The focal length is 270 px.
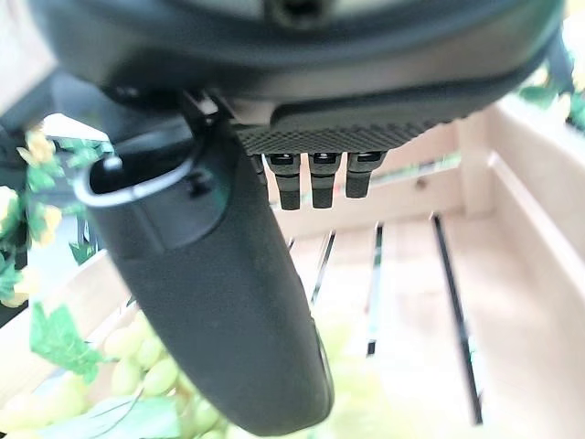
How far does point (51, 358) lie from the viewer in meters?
0.184

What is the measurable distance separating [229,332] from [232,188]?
0.114ft

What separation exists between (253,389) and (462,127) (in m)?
0.281

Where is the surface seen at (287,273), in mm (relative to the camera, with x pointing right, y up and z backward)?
(-1, -12, -72)

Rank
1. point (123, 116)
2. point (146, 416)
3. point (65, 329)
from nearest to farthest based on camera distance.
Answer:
point (123, 116) < point (146, 416) < point (65, 329)

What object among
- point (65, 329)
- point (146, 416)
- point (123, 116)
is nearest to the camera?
point (123, 116)

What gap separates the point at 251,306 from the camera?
0.065 m

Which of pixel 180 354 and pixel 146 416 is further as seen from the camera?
pixel 146 416

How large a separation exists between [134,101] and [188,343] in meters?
0.053

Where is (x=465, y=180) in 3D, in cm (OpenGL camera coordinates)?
(17.3, 4.6, -27.0)

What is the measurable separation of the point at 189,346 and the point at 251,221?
0.110 ft

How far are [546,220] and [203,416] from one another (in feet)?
0.793

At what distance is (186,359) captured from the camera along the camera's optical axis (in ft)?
0.221

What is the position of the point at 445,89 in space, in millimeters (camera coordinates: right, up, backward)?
(30, 26, -53)

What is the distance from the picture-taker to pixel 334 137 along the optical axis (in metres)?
0.080

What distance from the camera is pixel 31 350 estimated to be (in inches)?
7.44

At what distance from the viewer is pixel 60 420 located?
0.155 metres

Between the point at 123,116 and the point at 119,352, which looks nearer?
the point at 123,116

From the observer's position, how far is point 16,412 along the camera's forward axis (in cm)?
15.4

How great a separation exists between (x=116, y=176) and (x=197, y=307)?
32 mm

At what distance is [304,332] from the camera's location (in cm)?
7.9

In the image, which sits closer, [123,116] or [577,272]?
[123,116]

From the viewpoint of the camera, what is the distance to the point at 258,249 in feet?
0.208
